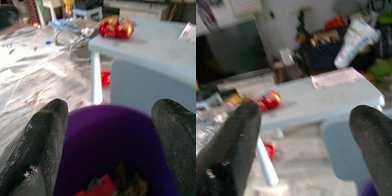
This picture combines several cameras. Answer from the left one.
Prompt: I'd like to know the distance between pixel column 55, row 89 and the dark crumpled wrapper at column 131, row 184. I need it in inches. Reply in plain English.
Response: The straight-line distance between pixel column 55, row 89 and the dark crumpled wrapper at column 131, row 184 is 43.3 inches.

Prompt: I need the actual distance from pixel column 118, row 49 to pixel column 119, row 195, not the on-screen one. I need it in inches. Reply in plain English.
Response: The distance of pixel column 118, row 49 from pixel column 119, row 195 is about 25.9 inches.

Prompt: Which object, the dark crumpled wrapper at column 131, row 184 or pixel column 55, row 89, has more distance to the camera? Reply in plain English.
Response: From the camera's viewpoint, the farther of the dark crumpled wrapper at column 131, row 184 and pixel column 55, row 89 is pixel column 55, row 89.

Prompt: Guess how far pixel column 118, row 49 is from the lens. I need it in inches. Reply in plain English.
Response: Relative to the camera, pixel column 118, row 49 sits at a depth of 35.7 inches.

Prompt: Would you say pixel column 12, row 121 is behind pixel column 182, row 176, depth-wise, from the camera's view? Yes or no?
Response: yes

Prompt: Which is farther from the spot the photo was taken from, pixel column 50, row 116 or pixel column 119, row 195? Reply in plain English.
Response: Seen from the camera, of pixel column 50, row 116 and pixel column 119, row 195 the further one is pixel column 119, row 195.

